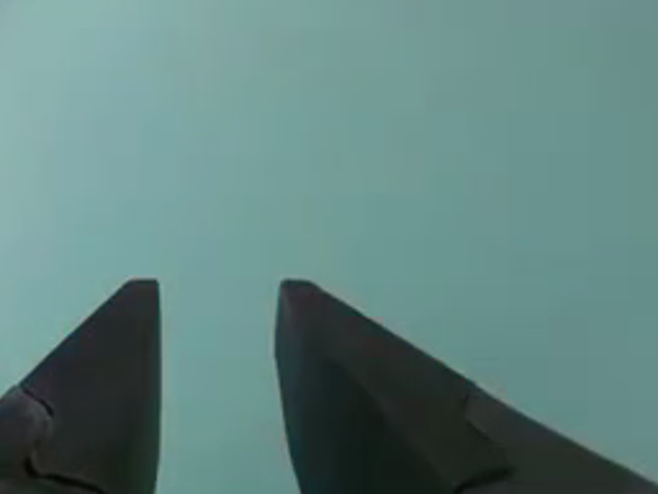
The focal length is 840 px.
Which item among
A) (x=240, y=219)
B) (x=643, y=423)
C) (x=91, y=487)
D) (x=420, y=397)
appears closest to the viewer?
(x=91, y=487)

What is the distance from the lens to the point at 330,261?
29.2cm

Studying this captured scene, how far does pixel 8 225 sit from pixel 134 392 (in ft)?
0.937

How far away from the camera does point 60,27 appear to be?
35.9 centimetres

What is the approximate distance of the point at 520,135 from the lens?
289mm

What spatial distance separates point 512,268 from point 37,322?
17.4 centimetres

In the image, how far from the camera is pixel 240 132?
0.317m

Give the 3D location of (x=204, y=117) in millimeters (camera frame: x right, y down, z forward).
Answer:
(-49, -51, 323)

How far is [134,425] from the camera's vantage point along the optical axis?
0.229ft

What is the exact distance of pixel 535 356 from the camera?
266 mm

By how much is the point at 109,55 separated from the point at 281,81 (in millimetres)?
83

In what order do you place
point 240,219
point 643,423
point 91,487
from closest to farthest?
point 91,487
point 643,423
point 240,219

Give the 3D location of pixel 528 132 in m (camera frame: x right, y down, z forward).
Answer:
(0.062, -0.038, 0.288)

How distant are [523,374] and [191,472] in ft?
0.357

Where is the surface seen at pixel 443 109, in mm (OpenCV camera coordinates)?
(37, -48, 298)

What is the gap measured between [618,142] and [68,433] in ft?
0.805

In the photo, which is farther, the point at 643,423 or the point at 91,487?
the point at 643,423

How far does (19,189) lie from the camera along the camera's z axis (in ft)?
1.106

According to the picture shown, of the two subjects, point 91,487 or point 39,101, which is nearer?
point 91,487

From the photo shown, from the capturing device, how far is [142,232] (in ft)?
1.033

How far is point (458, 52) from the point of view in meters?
0.304

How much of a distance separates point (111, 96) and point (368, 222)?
125 millimetres
